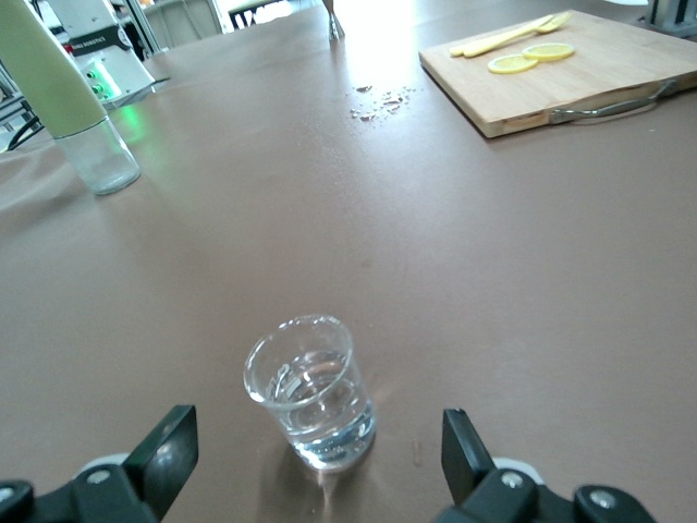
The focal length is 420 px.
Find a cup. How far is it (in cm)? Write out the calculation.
Position in the image: (301, 369)
Edge pixels: (274, 332), (369, 448)
Size in the image = √((369 - 274)² + (448 - 332)²) = 150 px
Real size ≈ 7.7 cm
Depth = focal length × real size / size in the image = 420 × 7.7 / 150 = 21.6 cm
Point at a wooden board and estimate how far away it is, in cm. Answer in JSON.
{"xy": [623, 62], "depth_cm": 43.9}
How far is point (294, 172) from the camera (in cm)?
46.7
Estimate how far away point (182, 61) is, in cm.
127.4
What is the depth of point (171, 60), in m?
1.348
